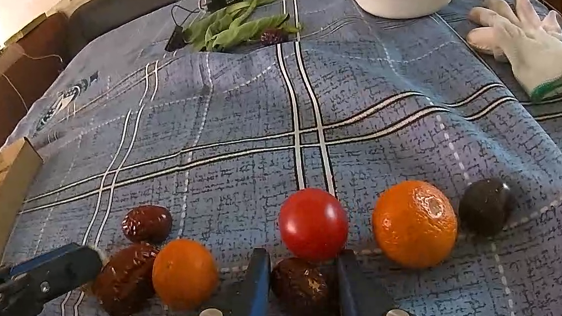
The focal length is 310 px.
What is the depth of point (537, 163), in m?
0.115
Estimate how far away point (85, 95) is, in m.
0.352
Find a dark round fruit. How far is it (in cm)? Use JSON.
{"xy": [486, 207], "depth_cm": 11.1}
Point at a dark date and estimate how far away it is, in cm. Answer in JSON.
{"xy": [302, 287], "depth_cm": 11.0}
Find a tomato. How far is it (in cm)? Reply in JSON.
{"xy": [313, 223], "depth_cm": 11.6}
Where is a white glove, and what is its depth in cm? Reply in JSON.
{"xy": [528, 47], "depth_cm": 16.7}
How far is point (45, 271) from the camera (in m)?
0.104
